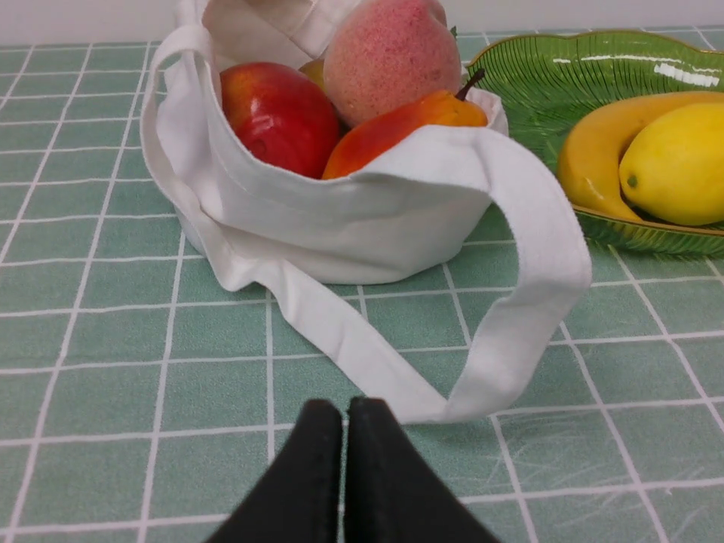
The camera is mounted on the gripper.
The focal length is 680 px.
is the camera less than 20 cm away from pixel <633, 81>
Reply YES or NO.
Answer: NO
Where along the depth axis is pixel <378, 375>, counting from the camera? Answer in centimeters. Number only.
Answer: 29.8
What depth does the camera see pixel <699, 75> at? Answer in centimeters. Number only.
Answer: 49.4
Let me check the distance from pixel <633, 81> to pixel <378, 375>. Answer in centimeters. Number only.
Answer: 34.2
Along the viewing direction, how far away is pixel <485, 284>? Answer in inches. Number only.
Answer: 14.2
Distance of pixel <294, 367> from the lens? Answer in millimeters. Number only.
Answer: 314
